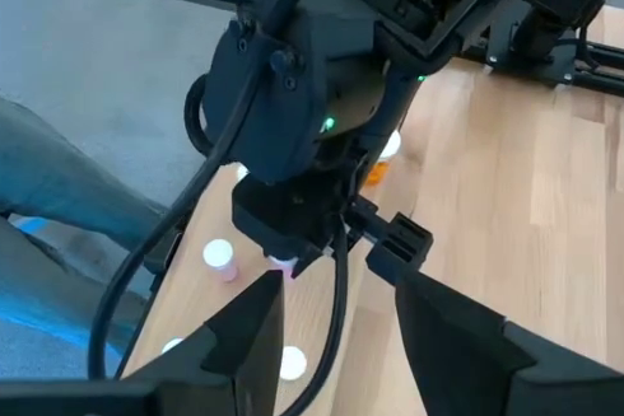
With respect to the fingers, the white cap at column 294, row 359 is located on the left.
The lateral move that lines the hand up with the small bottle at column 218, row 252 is 9.3 centimetres to the left.
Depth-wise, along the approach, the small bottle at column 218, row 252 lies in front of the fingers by 24.4 centimetres.
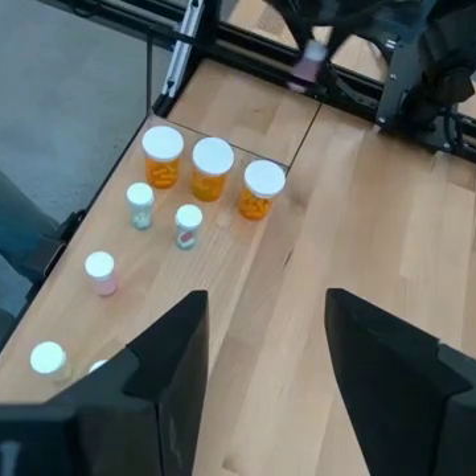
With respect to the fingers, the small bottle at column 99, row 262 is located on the left.
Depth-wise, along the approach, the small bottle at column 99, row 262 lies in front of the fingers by 27.4 centimetres.
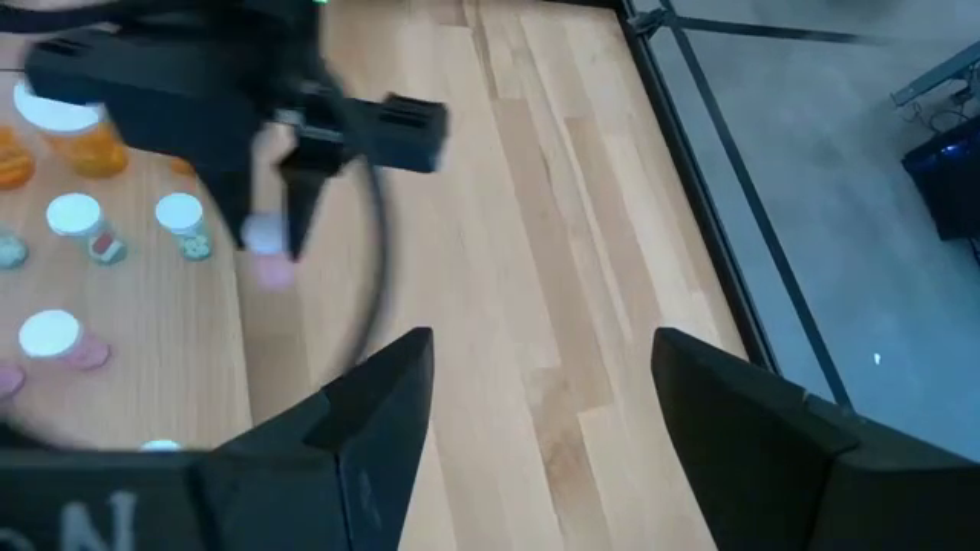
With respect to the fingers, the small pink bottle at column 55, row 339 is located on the left.
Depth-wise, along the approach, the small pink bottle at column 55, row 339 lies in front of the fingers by 14.9 centimetres.
